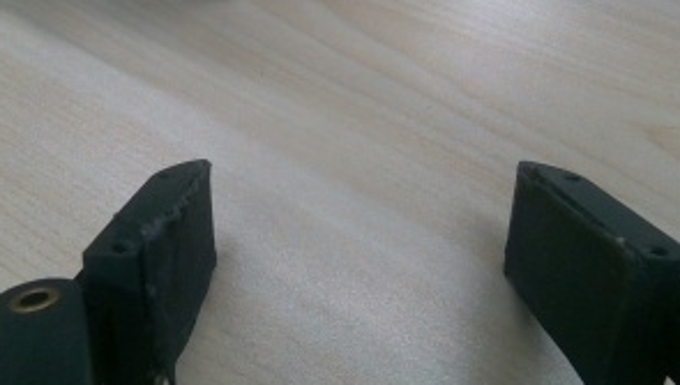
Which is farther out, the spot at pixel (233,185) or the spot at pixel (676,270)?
The spot at pixel (233,185)
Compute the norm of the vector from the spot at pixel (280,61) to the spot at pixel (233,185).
3.9 centimeters
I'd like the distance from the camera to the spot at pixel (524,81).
13.5 centimeters
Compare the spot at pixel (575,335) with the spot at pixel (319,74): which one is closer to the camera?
The spot at pixel (575,335)
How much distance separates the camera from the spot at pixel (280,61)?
13.3 centimeters
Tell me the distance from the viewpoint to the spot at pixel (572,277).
7.7 centimeters
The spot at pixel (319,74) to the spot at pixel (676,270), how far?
9.2 centimeters
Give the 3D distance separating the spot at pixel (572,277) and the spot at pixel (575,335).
0.9 centimeters
